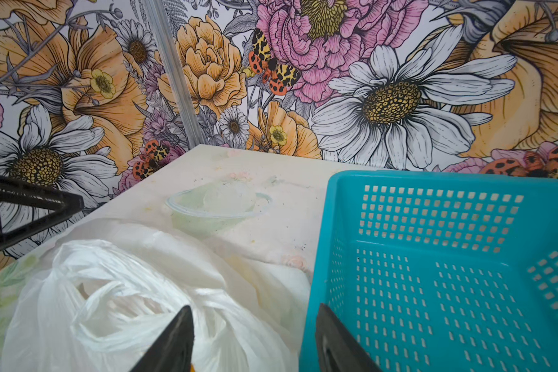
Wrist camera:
Q: right shift needed to reach the basket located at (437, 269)? Reply YES or NO.
A: YES
Q: What is the forward (approach-axis) distance from the jaw tips to the basket?
A: Approximately 5.8 inches.
